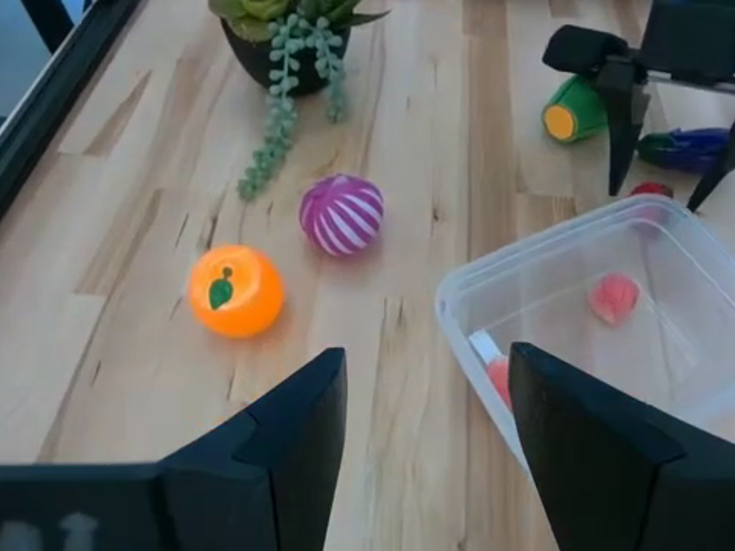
Operator: Explaining to a person looking back at the camera: is the small pink-red bumpy toy fruit near <614, 293> on their right or left relative to the striped ball near <342, 199>?
(A) right
(B) left
Robot: (B)
Operator: Is the toy orange near <233, 282> in the direction the gripper goes when it moves left in the camera image?
(A) yes
(B) no
Robot: (A)
Operator: If the small pink-red bumpy toy fruit near <614, 293> and the striped ball near <342, 199> traded places in a tray, with the small pink-red bumpy toy fruit near <614, 293> moving to where the striped ball near <342, 199> is, which way in the image would the small pink-red bumpy toy fruit near <614, 293> move, right or left?
(A) left
(B) right
Robot: (A)
Operator: If the photo is trimmed a little at a time from the top, which of the toy orange near <233, 282> or the striped ball near <342, 199> gets cut off first?
(A) the striped ball
(B) the toy orange
Robot: (A)
